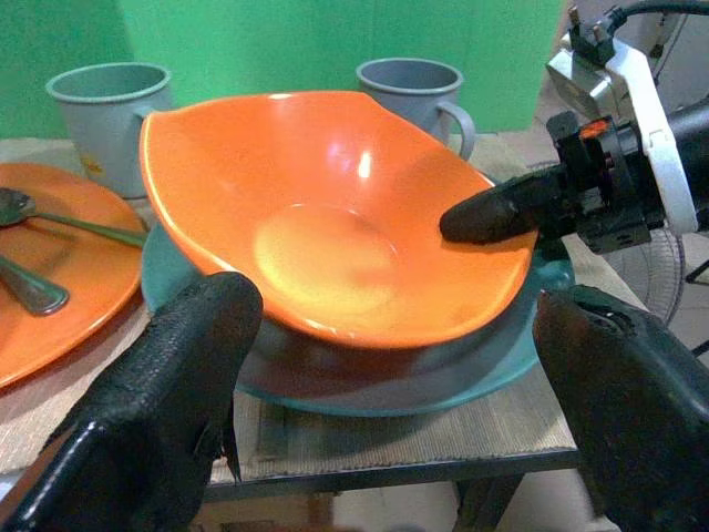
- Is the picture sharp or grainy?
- Fairly sharp, with some grain
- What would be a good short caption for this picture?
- Robot grippers handling tableware
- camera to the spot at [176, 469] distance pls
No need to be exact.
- approx. 6 cm
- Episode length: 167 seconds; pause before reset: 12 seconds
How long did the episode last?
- The episode lasted 167 seconds.
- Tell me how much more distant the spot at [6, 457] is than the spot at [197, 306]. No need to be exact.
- approx. 11 cm
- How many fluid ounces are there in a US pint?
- A US pint contains 16 US fluid ounces.
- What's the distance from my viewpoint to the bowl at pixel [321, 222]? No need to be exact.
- approx. 28 cm
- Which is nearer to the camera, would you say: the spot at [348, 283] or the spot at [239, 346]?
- the spot at [239, 346]
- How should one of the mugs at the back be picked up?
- Grip it by its handle and keep it upright while lifting.
